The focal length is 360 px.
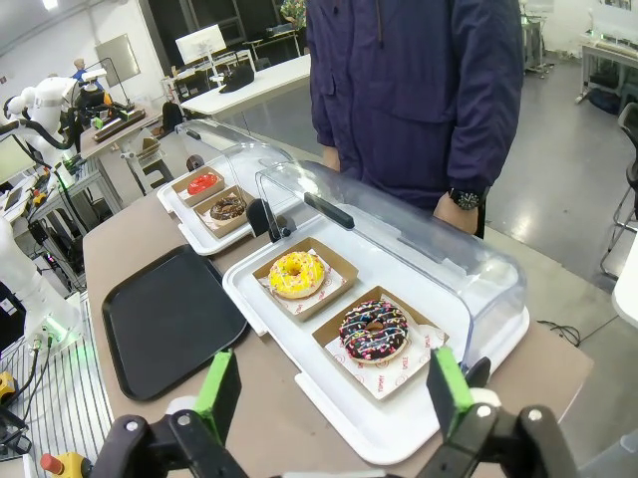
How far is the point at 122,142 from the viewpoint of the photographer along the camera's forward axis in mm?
1760

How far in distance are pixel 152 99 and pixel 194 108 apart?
142.71 inches

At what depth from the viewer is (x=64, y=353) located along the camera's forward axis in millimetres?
780

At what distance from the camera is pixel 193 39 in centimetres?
281.4

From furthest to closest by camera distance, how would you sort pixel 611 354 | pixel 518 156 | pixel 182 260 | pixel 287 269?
pixel 518 156
pixel 611 354
pixel 182 260
pixel 287 269

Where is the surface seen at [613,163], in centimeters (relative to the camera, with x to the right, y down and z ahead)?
(200.1, -56.4, 180.7)

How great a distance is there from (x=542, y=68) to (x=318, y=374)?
4498mm

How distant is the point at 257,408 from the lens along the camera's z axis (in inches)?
17.80

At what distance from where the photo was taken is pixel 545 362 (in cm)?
39.5

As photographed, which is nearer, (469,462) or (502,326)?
(469,462)

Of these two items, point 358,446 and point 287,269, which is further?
point 287,269

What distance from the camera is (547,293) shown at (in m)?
1.237

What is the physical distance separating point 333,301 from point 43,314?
0.802 meters

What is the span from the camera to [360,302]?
513 mm

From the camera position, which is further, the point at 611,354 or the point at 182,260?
the point at 611,354

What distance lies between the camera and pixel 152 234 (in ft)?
2.852

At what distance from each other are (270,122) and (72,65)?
3246mm

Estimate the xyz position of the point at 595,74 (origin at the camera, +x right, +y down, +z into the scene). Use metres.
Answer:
(2.686, -1.678, 2.443)

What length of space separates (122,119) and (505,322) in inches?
87.26

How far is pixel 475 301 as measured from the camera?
0.321 m

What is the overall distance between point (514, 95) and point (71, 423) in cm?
111.6

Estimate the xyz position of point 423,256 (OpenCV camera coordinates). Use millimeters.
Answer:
(119, 11, 402)

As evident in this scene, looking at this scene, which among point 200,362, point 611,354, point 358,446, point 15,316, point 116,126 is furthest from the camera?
point 116,126
